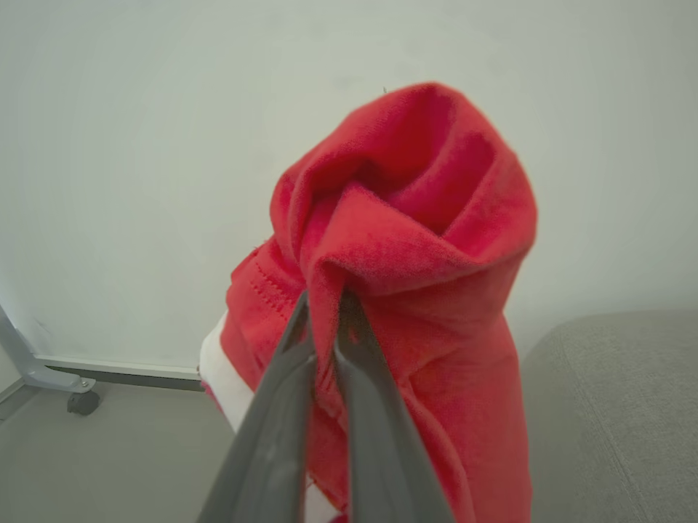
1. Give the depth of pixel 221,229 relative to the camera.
24.2 in.
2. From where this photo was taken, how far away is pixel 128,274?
27.6 in.
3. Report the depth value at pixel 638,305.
20.4 in.
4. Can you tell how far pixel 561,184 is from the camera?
18.8 in.
